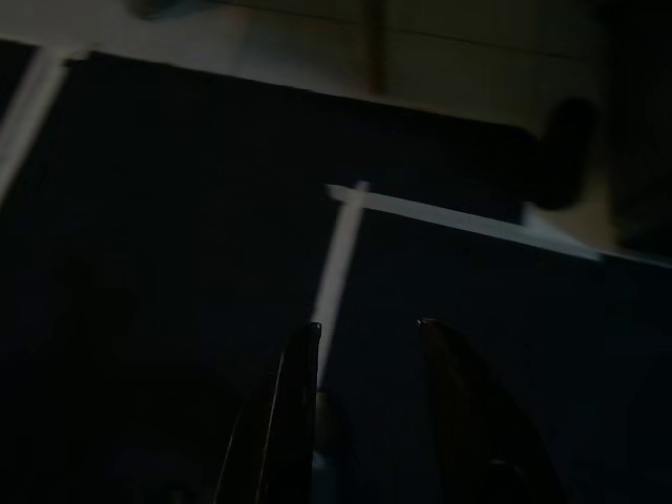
[request] How far away from the viewer does the point at (x=68, y=49) sit? [inches] Digits only.
[reply] 30.7
[request] The point at (x=312, y=245) and the point at (x=51, y=67): which is further from the camera?
[reply] point at (x=51, y=67)
[request] The point at (x=370, y=101) — depth? [inches] Digits only.
[reply] 28.0
[request] Is the point at (x=438, y=422) or the point at (x=572, y=244) the nearer one?
[reply] point at (x=438, y=422)
[request] What's the camera's distance to the point at (x=289, y=263)? [inches] Digits only.
[reply] 24.7
